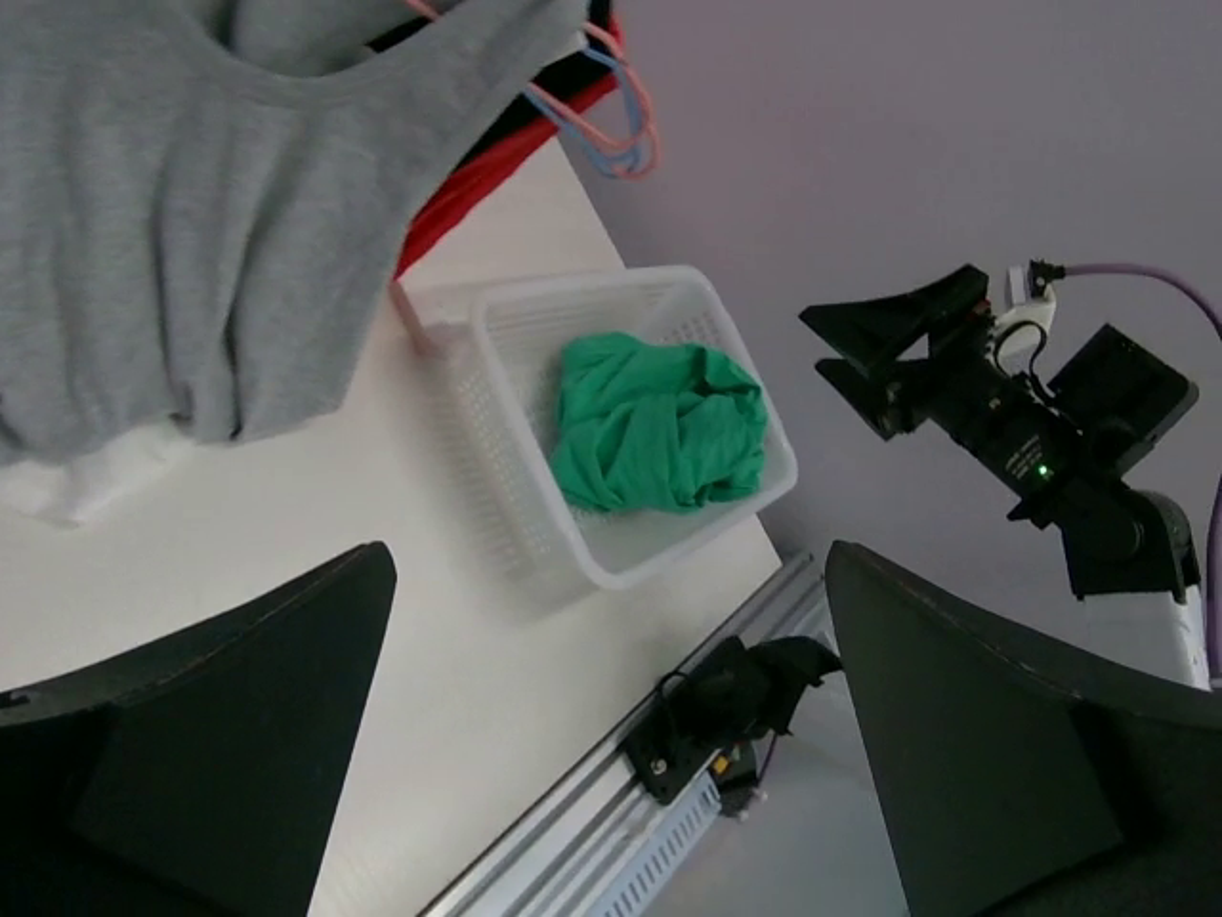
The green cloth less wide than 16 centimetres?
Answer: nope
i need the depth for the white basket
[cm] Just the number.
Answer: 66.8
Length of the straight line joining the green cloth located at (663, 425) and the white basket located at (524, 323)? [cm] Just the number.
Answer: 15.4
